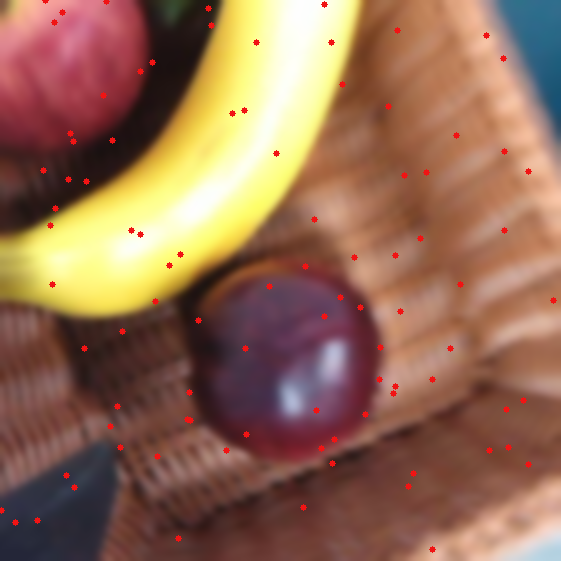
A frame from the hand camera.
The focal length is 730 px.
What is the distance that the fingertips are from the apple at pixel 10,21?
6.1 in from the fingertips.

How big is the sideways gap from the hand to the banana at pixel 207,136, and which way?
Looks like 2.0 in to the left.

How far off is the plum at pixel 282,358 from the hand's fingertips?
The fingertips are 3.1 in from the plum at pixel 282,358.

